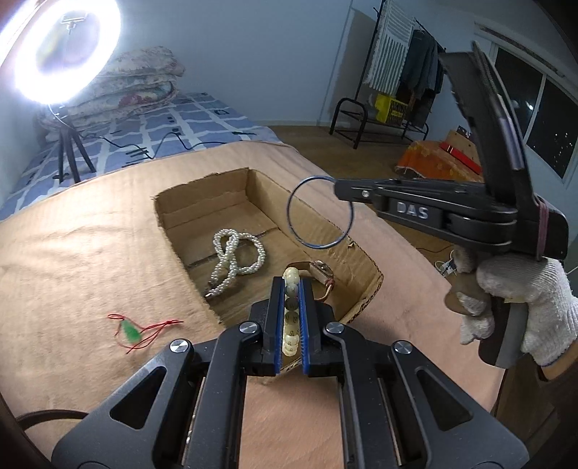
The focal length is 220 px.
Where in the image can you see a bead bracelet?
(290, 310)

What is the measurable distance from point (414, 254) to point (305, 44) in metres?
1.842

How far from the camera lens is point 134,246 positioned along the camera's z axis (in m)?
0.258

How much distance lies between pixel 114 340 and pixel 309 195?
39.4 centimetres

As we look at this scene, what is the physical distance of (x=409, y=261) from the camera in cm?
34.8

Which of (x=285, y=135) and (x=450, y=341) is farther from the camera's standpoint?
(x=285, y=135)

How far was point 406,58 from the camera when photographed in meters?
1.447

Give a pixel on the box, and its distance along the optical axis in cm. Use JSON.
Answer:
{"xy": [213, 201], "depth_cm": 32.9}

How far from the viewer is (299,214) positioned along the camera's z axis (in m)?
0.305

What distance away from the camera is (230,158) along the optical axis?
476 mm

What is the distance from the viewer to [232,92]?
4.566 ft

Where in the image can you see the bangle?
(320, 213)

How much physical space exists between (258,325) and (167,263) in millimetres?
226

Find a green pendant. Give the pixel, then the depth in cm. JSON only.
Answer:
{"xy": [132, 331], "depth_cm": 17.7}

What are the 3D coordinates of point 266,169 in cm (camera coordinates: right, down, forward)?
(-5.0, -12.8, 47.0)

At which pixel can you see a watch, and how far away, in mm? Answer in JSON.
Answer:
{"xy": [321, 271], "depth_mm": 253}

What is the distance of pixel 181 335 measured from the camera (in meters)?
0.193

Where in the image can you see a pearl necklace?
[235,260]

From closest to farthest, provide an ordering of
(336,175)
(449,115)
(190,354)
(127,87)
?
(190,354), (127,87), (336,175), (449,115)

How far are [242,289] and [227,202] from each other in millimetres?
157

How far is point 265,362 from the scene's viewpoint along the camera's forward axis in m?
0.066

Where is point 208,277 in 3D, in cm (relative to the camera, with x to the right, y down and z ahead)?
(-9.6, 5.8, 24.8)

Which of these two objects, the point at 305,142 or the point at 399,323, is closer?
the point at 399,323
